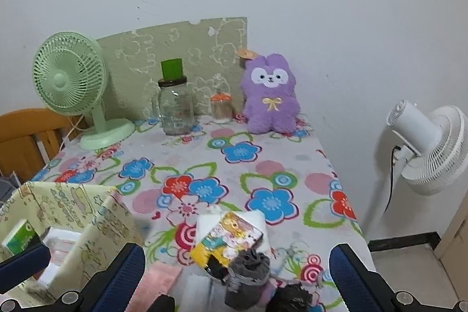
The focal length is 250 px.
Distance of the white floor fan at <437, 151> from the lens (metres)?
That's 0.490 metres.

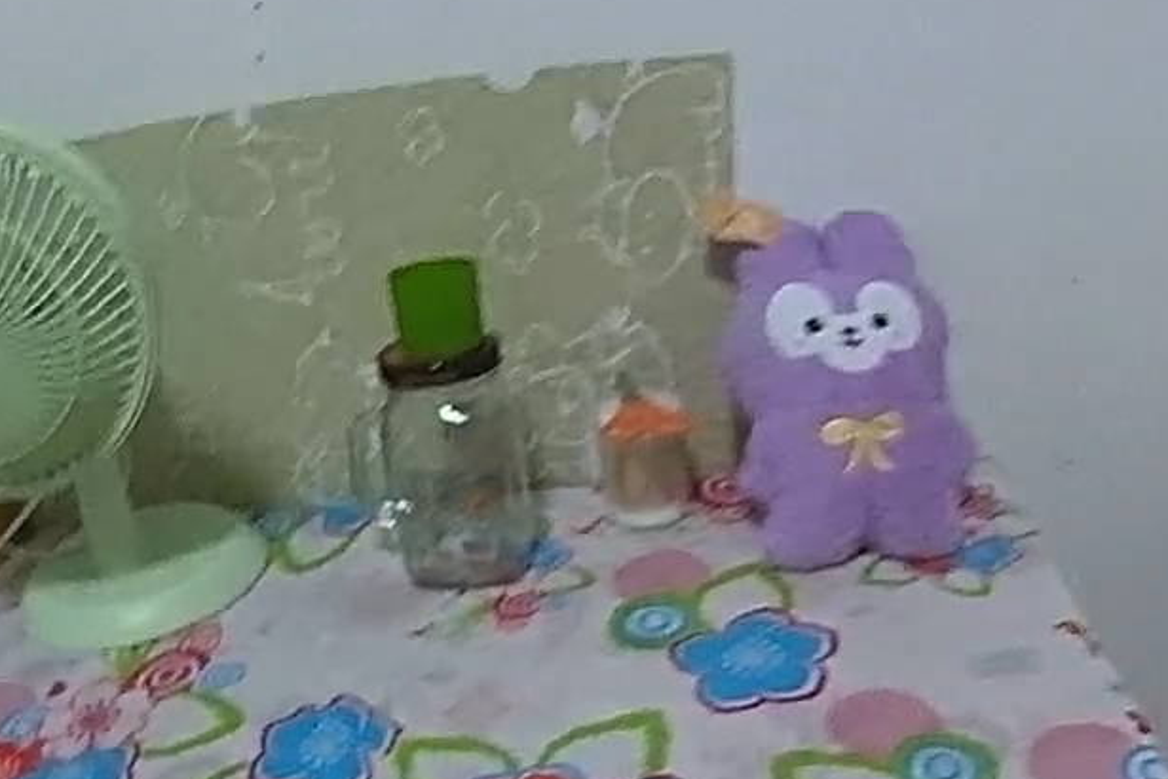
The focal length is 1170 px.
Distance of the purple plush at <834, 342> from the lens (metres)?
That's 0.669 metres.

